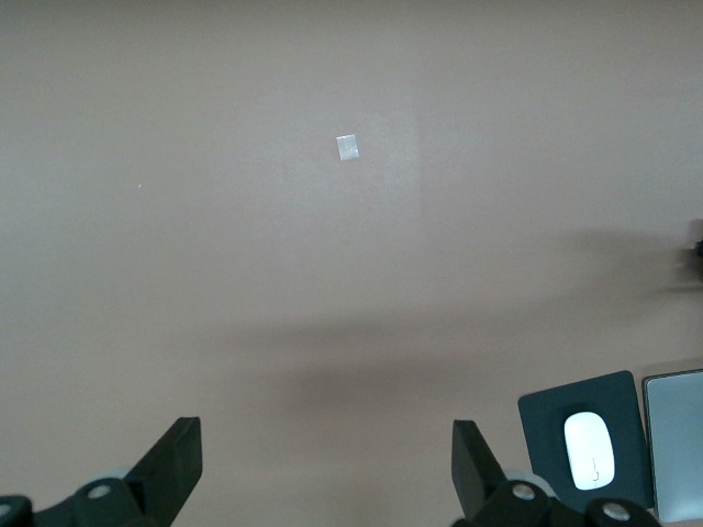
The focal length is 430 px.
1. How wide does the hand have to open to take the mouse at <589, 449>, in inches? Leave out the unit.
2.4
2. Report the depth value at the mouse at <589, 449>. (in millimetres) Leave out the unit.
572
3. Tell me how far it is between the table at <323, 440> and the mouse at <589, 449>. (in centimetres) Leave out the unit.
36.2
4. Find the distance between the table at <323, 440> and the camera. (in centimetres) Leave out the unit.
59.3
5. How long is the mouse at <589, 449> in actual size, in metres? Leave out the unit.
0.108
